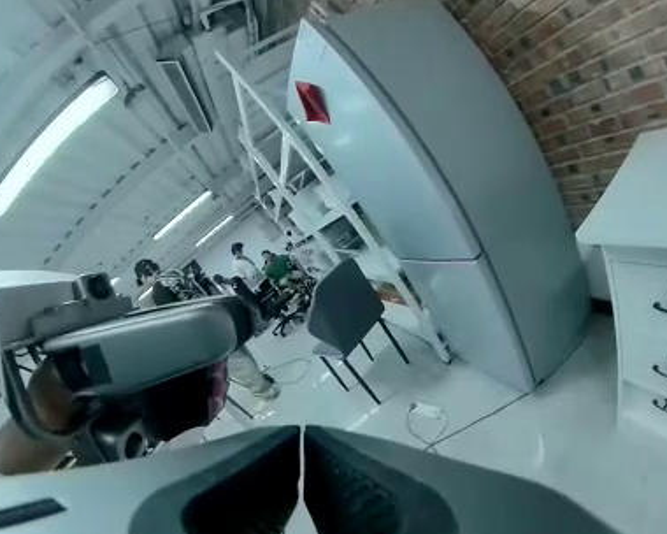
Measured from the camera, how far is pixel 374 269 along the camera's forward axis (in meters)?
1.559

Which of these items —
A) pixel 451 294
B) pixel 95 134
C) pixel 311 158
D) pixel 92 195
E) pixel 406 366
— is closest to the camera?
pixel 451 294

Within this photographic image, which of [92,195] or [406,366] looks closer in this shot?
[406,366]

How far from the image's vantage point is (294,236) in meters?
3.230

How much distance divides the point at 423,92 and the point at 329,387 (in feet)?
6.152

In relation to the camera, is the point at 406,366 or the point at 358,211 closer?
the point at 358,211

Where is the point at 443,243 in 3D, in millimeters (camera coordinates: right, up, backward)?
(368, 84, -874)

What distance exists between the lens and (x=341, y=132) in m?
0.923

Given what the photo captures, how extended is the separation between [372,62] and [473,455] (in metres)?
1.392

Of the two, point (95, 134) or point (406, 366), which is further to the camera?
point (95, 134)

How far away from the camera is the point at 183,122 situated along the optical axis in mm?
2736

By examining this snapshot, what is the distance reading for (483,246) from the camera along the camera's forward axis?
78.0 cm

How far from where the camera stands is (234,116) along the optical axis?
2793 millimetres

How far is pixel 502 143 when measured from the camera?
0.799 metres

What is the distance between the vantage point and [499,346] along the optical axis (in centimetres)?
93.4

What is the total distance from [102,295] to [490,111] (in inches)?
42.72

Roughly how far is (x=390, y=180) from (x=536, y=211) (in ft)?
1.768

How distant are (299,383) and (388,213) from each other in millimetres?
1784

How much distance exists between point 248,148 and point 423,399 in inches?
84.77

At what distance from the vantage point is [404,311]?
6.086 ft

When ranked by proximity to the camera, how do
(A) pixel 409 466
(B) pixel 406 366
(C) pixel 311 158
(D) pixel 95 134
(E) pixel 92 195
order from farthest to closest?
(E) pixel 92 195 > (D) pixel 95 134 > (B) pixel 406 366 > (C) pixel 311 158 > (A) pixel 409 466

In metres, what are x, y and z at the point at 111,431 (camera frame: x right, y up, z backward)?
(-0.124, -0.090, -0.101)

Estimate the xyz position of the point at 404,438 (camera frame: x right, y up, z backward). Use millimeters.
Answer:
(366, -823, -1126)
